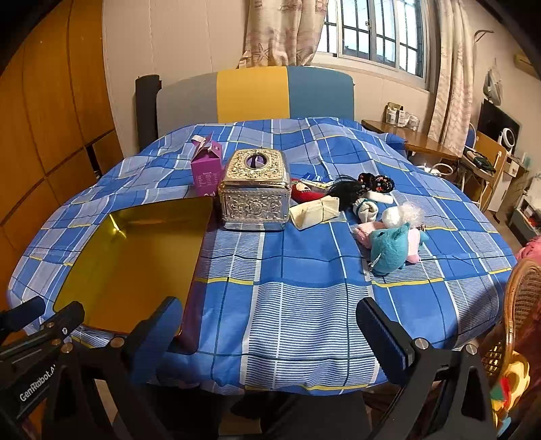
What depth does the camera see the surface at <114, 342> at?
about 0.061 m

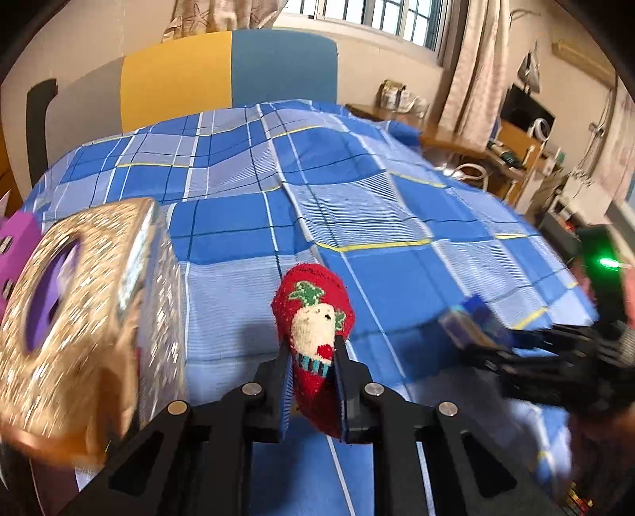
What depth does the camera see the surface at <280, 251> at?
about 0.258 m

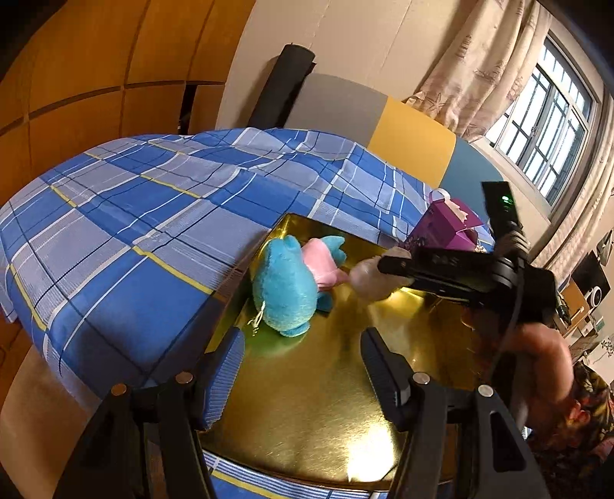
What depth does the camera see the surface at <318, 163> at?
about 0.601 m

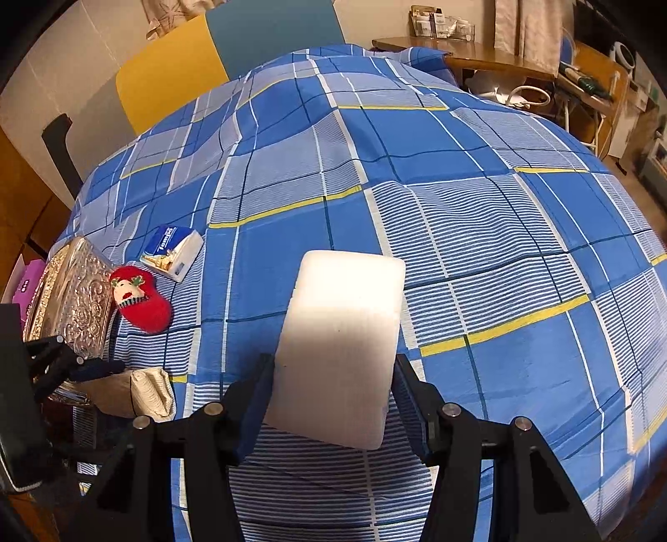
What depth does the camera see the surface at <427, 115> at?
about 0.274 m

